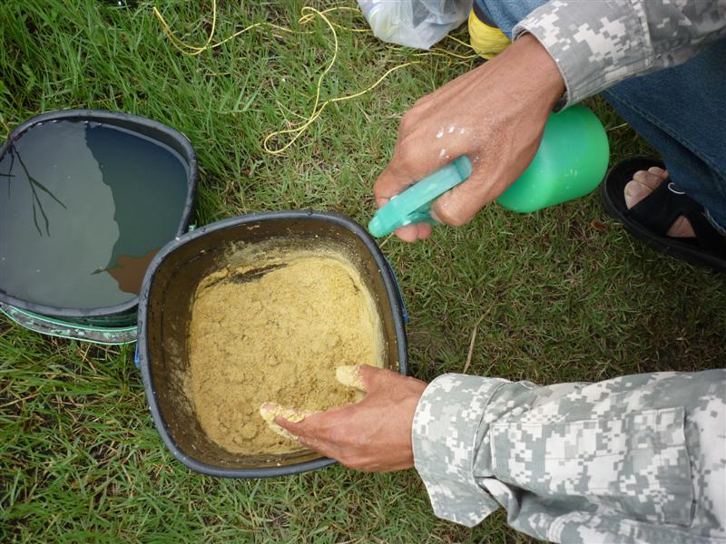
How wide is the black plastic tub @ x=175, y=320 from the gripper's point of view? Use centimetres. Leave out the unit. 30.4
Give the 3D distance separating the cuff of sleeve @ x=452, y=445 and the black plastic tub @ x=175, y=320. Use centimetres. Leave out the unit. 37.8
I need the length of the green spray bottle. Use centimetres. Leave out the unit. 23.5
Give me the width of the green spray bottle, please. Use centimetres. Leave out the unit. 8.1
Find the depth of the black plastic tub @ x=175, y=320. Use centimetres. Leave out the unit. 89.9
